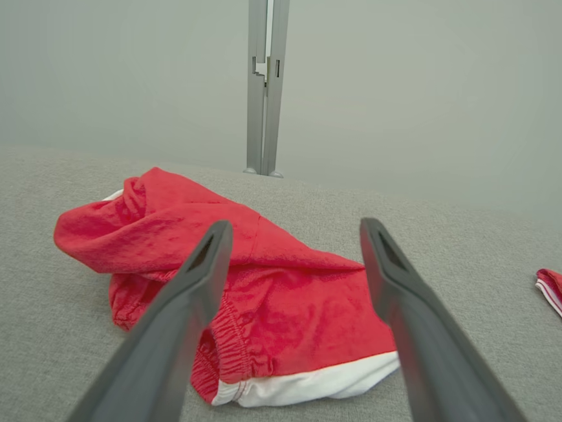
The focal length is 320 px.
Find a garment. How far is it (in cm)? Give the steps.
Pixel: (297, 345)
Edge pixels: (59, 219), (377, 380)
Span in the image = √((377 - 59)² + (380 - 219)²) = 356 px
Actual span ≈ 24.2 cm
Distance = focal length · actual span / span in the image = 320 · 24.2 / 356 = 21.8 cm
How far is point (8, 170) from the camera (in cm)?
43.9
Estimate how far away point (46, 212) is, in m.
0.354
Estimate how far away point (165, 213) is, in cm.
22.4
